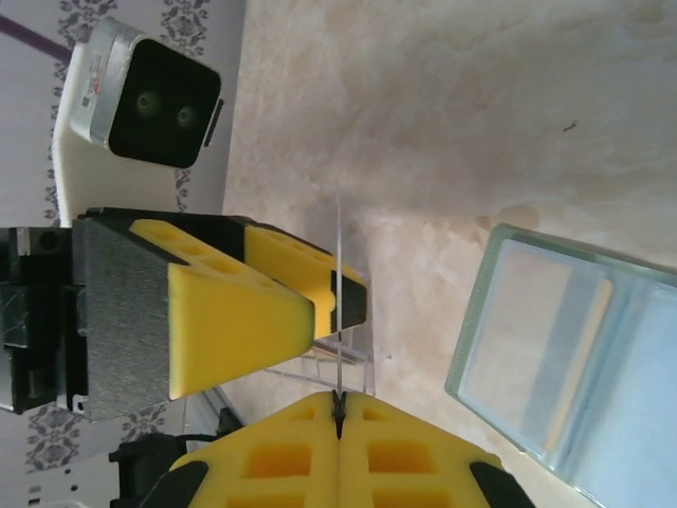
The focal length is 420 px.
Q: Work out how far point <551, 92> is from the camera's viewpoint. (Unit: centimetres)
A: 21.1
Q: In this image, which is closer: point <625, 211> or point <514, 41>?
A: point <625, 211>
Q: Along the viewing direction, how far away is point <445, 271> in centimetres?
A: 26.4
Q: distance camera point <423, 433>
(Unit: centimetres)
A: 7.2
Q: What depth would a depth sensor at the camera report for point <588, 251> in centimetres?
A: 19.0
